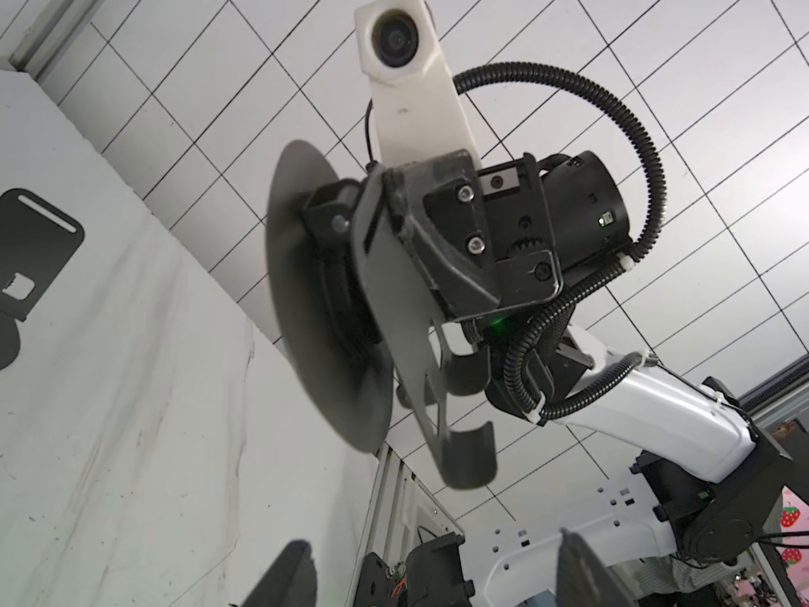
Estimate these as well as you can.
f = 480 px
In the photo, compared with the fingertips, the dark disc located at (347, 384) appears higher.
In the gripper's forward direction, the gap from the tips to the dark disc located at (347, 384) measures 4.1 centimeters.
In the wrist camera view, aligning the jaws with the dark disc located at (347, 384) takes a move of 1.8 centimeters to the left and 0.8 centimeters up.
